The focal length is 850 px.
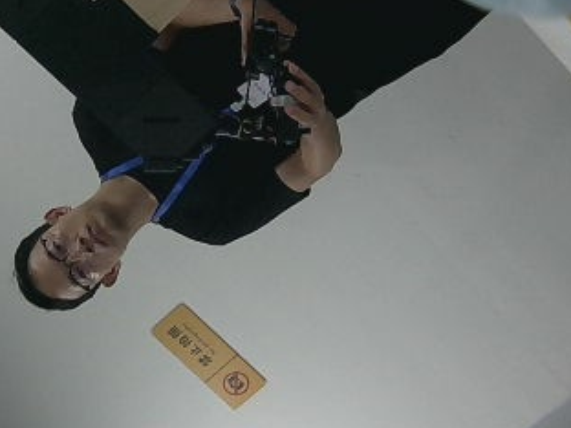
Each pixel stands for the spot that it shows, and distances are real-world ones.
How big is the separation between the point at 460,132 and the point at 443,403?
912mm

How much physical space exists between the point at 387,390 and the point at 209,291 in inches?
26.85

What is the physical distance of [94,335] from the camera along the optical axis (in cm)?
273.9

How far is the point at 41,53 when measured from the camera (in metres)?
1.174

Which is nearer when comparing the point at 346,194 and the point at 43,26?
the point at 43,26

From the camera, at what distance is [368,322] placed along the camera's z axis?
283.3cm

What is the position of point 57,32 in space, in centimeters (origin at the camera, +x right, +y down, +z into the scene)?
(-32.3, -25.9, 117.0)

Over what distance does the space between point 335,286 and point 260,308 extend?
250 millimetres

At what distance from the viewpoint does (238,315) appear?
2.773 metres

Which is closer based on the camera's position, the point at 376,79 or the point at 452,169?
the point at 376,79

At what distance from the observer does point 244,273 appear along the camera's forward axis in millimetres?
2736

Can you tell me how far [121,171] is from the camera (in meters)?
1.790

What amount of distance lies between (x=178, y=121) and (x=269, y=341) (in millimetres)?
1669

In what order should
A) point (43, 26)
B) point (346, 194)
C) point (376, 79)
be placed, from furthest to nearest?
point (346, 194) > point (376, 79) > point (43, 26)

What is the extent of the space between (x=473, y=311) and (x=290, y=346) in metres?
0.598

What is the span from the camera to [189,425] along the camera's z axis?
2.863 meters

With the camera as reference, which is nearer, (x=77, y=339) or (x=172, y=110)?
(x=172, y=110)

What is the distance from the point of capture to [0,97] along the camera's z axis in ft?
8.160

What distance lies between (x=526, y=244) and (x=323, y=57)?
136.0 cm

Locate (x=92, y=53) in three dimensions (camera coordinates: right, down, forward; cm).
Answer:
(-27.6, -23.0, 118.8)

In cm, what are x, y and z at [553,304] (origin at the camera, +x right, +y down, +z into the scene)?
(85.1, 28.8, 288.8)

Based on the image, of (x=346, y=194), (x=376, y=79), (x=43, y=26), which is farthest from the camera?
(x=346, y=194)

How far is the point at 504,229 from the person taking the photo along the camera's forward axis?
9.170 ft
